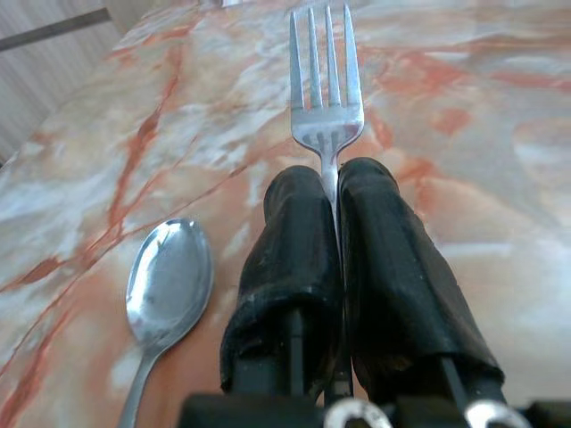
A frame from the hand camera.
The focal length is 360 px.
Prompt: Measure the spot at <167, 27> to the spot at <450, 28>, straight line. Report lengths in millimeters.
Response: Approximately 376mm

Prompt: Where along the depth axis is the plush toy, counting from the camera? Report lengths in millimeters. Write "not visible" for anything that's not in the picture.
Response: not visible

